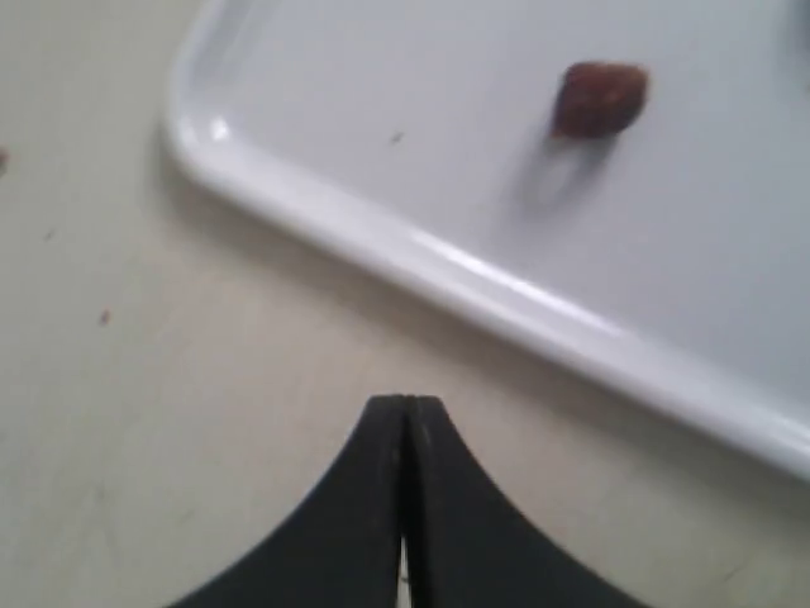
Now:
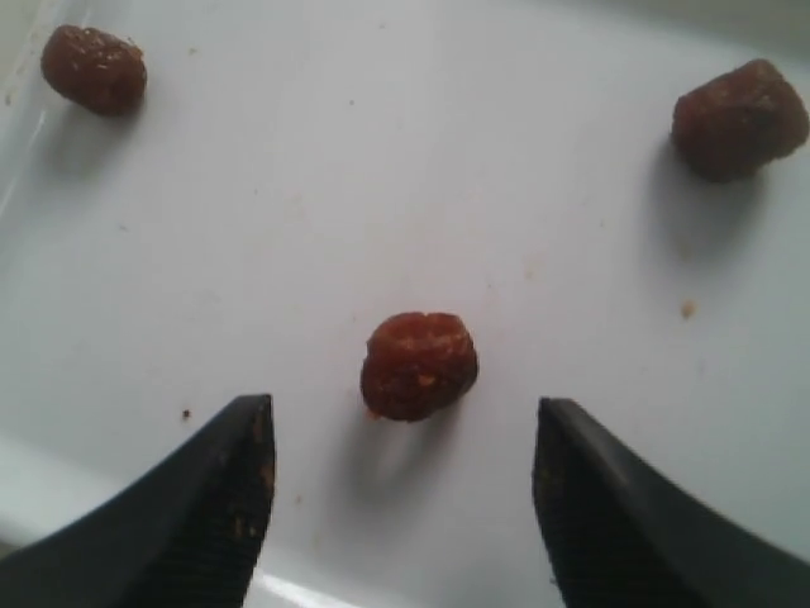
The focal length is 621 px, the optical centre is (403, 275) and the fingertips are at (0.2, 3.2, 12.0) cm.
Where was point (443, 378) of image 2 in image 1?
[623, 100]
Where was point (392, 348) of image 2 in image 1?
[591, 70]
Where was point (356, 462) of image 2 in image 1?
[527, 182]
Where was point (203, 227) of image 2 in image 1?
out of view
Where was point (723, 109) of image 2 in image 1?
out of view
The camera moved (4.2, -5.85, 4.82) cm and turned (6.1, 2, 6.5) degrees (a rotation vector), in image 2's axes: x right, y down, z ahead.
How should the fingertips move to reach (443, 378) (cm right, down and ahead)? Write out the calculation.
In image 1: (623, 100)
Lens distortion: small
Without the rotation = (623, 100) rotated by (-6.1, -2, -6.5) degrees = (577, 149)
Disparity in y = 149 − 378 = -229 px
Pixels from centre = 149 − 275 = -126 px
Depth = (focal length × move down − pixels from centre × move ahead) / disparity = (621 × (-5.85) − (-126) × 4.82) / (-229) = (-3632.85 − (-607.32)) / (-229) = -3025.53 / (-229) = 13.2 cm
Right of the camera = (x − centre x) × depth / focal length = (443 − 403) × 13.2 / 621 = 0.9 cm
Down from the camera = (y − centre y) × depth / focal length = (378 − 275) × 13.2 / 621 = 2.2 cm
From the fingertips = (right, down, depth) − fingertips = (0.9, 2.2, 13.2) − (0.2, 3.2, 12.0) = (0.7, -1.0, 1.2) cm
Is that point where the fingertips would close? no
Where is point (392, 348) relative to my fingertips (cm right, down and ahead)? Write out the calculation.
In image 1: (591, 70)
Lens distortion: small
Without the rotation = (591, 70) rotated by (-6.1, -2, -6.5) degrees = (543, 125)
Disparity in y = 125 − 348 = -223 px
Pixels from centre = 125 − 275 = -150 px
Depth = (focal length × move down − pixels from centre × move ahead) / disparity = (621 × (-5.85) − (-150) × 4.82) / (-223) = (-3632.85 − (-723)) / (-223) = -2909.85 / (-223) = 13.0 cm
Right of the camera = (x − centre x) × depth / focal length = (392 − 403) × 13.0 / 621 = -0.2 cm
Down from the camera = (y − centre y) × depth / focal length = (348 − 275) × 13.0 / 621 = 1.5 cm
From the fingertips = (right, down, depth) − fingertips = (-0.2, 1.5, 13.0) − (0.2, 3.2, 12.0) = (-0.4, -1.7, 1.0) cm
Is that point where the fingertips would close? no
